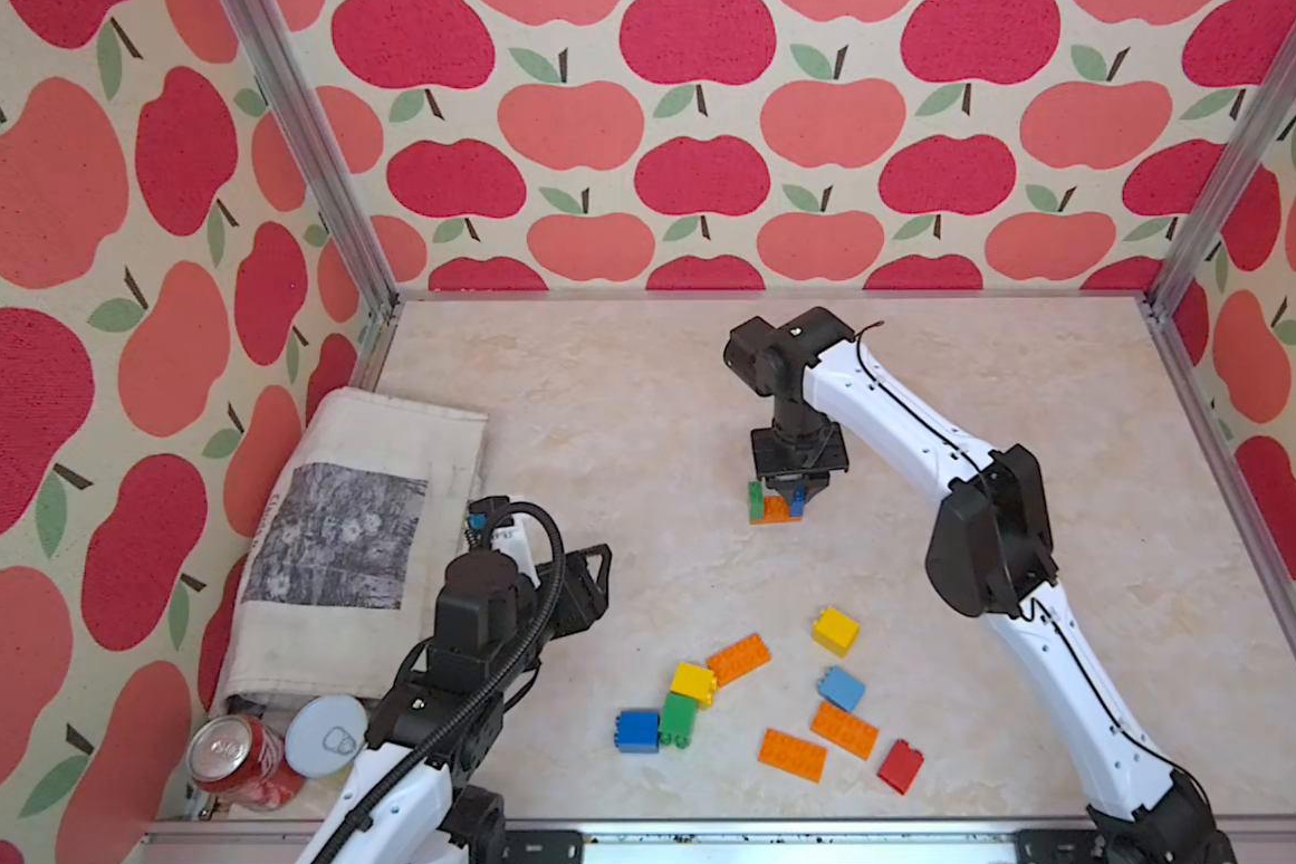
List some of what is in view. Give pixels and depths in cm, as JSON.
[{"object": "orange lego plate", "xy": [833, 723], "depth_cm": 83.4}, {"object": "orange lego plate", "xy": [745, 659], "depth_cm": 88.0}, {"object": "red lego brick", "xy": [901, 766], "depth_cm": 80.6}, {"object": "blue lego brick", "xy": [635, 731], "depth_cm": 81.4}, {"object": "green lego brick", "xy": [678, 712], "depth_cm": 83.2}, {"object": "orange lego plate bottom", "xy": [795, 758], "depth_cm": 81.2}]
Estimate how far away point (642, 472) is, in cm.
104.9
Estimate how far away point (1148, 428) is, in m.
1.081
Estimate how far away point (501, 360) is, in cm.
117.4
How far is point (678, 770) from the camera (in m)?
0.815
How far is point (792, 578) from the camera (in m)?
0.948
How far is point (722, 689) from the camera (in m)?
0.861
